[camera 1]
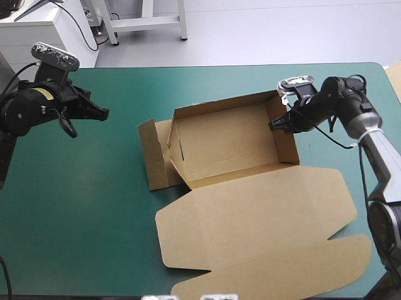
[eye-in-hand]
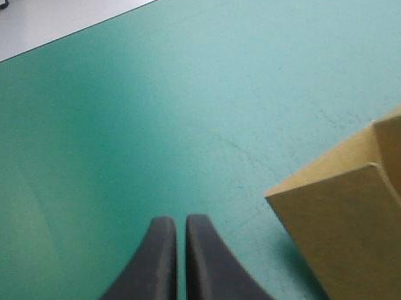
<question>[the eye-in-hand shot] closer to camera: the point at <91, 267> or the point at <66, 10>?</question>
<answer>The point at <91, 267>.</answer>
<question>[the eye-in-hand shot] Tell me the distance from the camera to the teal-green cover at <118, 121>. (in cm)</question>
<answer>51.7 centimeters.</answer>
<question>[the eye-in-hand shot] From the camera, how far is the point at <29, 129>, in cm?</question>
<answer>53.3 centimeters.</answer>
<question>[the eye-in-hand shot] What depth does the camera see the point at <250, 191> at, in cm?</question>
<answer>44.9 centimeters.</answer>
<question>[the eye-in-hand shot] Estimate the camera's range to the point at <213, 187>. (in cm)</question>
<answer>45.8 centimeters.</answer>
